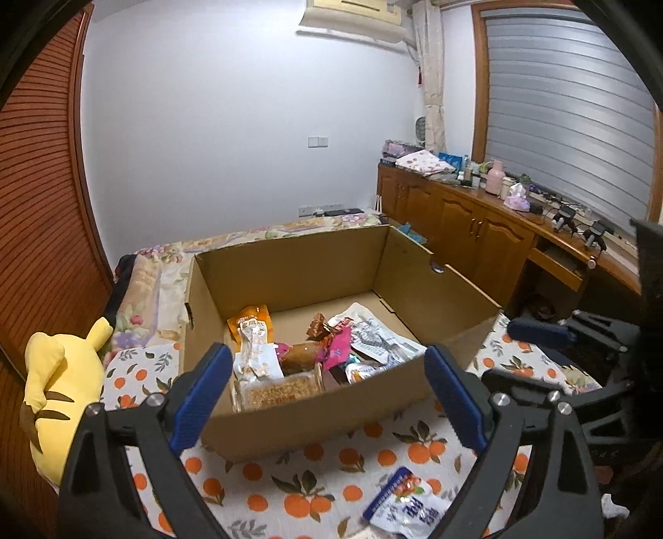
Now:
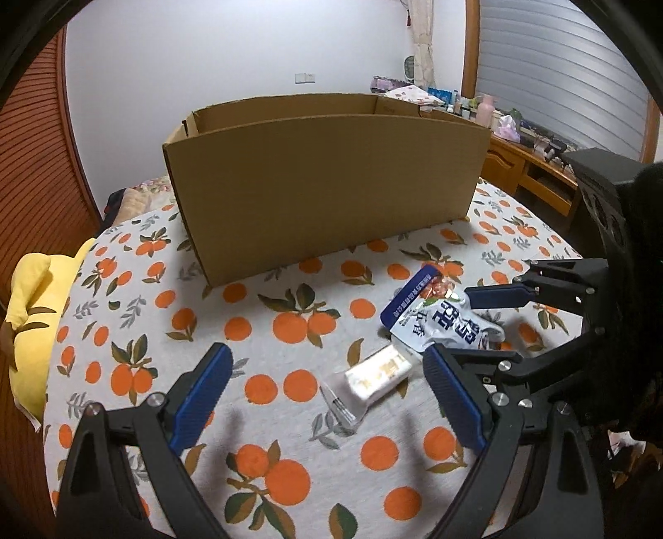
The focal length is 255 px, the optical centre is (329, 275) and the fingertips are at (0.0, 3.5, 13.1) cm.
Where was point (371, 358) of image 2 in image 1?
[356, 534]
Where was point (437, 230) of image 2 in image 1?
[431, 403]
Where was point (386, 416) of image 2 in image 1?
out of view
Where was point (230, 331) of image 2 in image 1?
[252, 504]
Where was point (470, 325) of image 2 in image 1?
[430, 512]
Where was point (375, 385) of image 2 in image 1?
out of view
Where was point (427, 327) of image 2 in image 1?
[398, 516]
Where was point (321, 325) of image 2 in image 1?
[320, 506]
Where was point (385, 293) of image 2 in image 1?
[373, 480]
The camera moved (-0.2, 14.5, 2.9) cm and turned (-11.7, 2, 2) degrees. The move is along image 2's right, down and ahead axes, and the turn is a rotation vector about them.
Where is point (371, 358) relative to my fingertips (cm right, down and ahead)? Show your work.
Same point in image 1: (356, 534)
Lens distortion: too large to triangulate
Estimated depth ≈ 14.3 cm
Right of the camera ≈ 2.5 cm
Down from the camera ≈ 4.9 cm
From the fingertips = (right, down, depth) − fingertips = (2.5, 4.9, 14.3) − (0.0, 3.5, 13.1) = (2.5, 1.4, 1.2) cm
Between the fingers? maybe
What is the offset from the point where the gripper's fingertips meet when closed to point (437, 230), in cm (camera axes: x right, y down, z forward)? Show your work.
Same point in image 1: (431, 403)
Lens distortion: too large to triangulate
Estimated depth ≈ 26.9 cm
Right of the camera ≈ 12.3 cm
Down from the camera ≈ -5.1 cm
From the fingertips = (right, down, depth) − fingertips = (12.3, -5.1, 26.9) − (0.0, 3.5, 13.1) = (12.3, -8.6, 13.8) cm
Between the fingers? no
